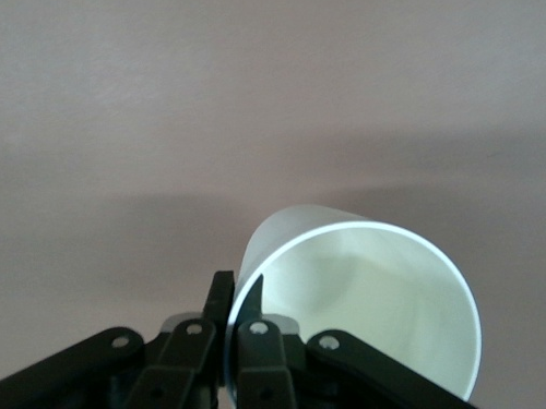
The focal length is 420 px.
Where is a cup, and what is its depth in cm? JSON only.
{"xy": [339, 269], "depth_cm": 19.9}
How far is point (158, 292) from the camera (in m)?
0.31
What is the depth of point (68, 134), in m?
0.30
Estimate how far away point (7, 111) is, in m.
0.30
